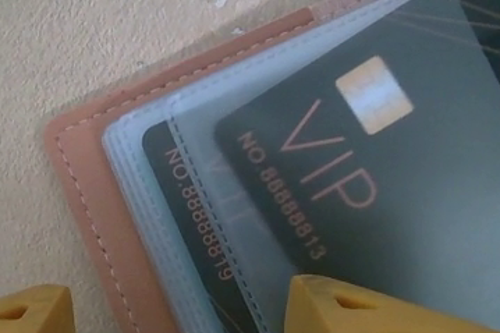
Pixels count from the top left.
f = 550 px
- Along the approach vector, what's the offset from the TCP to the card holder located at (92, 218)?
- about 1.7 centimeters
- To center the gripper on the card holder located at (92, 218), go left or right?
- left
